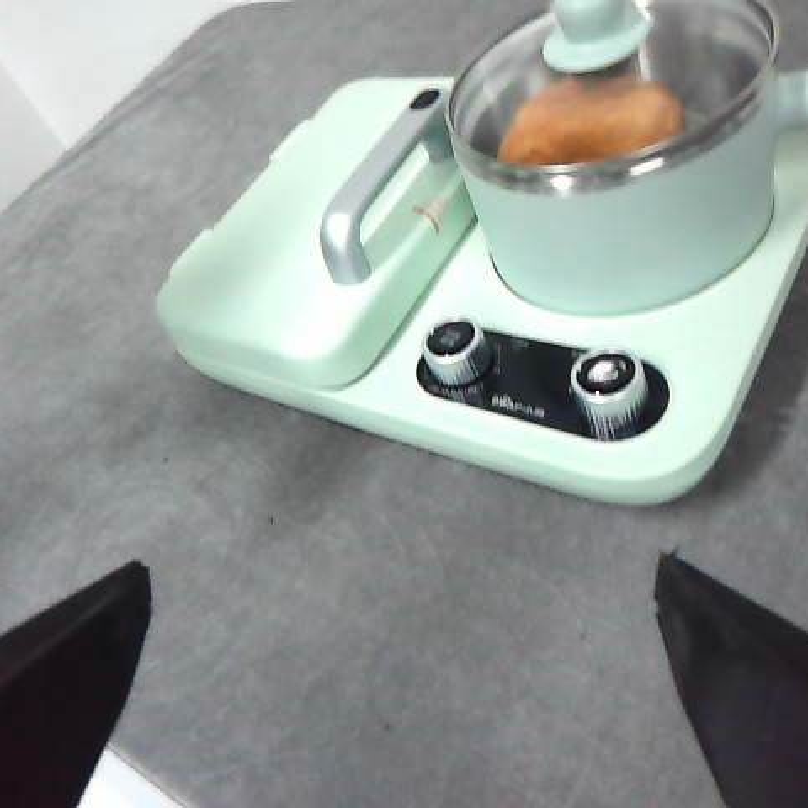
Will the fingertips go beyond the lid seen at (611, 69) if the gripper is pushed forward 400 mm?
yes
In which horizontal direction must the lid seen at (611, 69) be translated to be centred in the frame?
left
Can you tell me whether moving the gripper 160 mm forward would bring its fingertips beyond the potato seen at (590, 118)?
no
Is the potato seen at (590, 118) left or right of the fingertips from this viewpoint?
right
